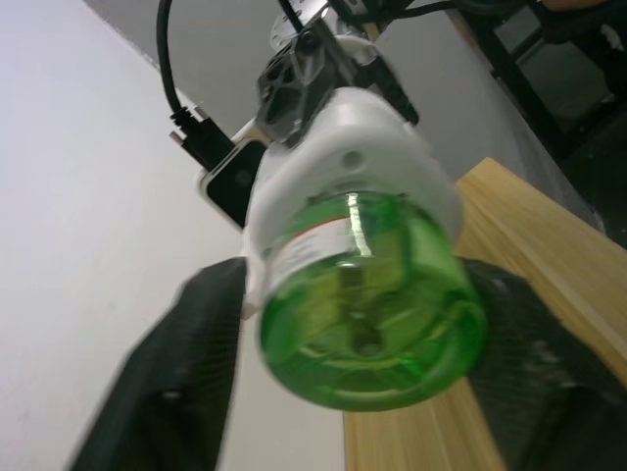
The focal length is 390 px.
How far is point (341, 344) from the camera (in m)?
0.085
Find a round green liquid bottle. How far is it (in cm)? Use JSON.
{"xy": [399, 334], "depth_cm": 8.2}
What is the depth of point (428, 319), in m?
0.080
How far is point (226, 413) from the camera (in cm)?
7.5
